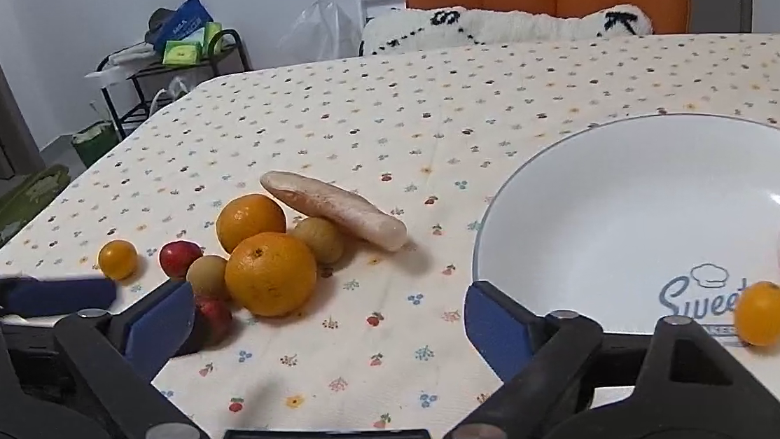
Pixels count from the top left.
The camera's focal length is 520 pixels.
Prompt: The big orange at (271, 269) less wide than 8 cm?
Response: Yep

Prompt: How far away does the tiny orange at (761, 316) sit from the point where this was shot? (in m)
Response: 0.134 m

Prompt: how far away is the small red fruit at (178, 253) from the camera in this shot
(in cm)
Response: 27.8 cm

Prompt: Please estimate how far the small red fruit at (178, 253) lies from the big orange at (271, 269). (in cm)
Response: 7.2 cm

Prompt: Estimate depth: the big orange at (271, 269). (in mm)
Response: 234 mm

